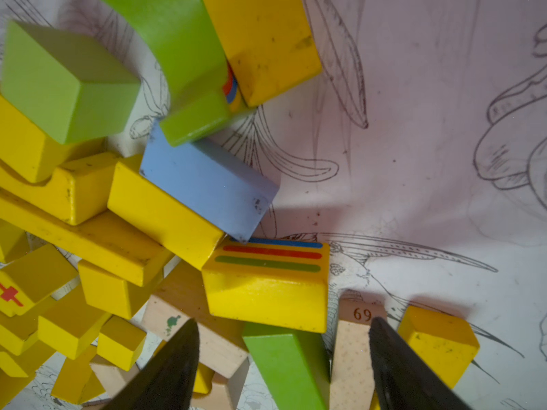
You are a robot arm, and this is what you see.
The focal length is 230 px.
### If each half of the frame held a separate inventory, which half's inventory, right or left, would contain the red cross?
Left.

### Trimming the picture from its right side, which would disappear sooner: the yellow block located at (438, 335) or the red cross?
The yellow block.

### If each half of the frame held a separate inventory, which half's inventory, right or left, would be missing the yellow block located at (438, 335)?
Left.

